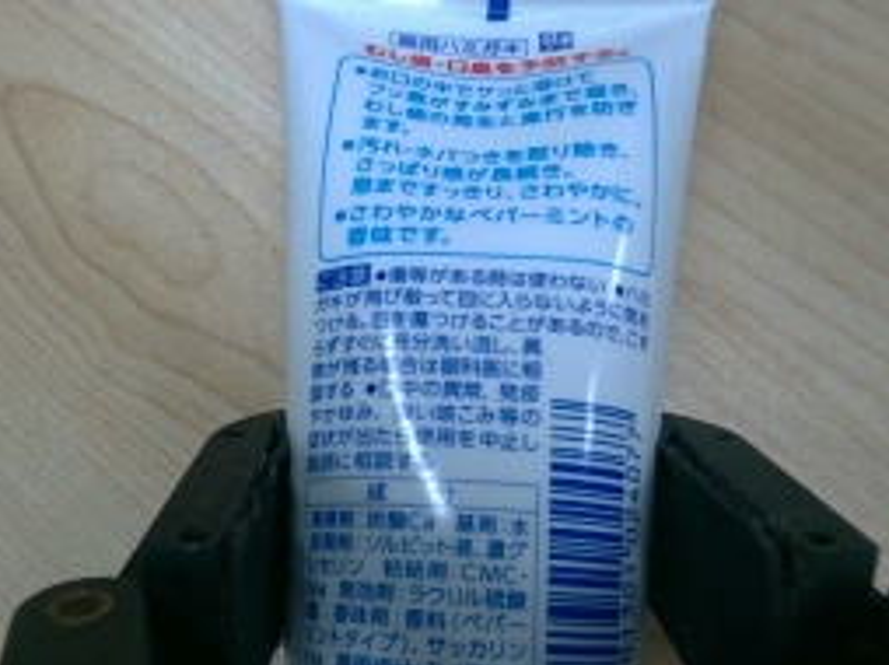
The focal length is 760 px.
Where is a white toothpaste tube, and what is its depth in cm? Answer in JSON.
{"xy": [474, 404], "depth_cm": 8.3}
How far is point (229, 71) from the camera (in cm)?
11.6
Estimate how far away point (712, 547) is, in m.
0.075
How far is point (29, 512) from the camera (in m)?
0.115
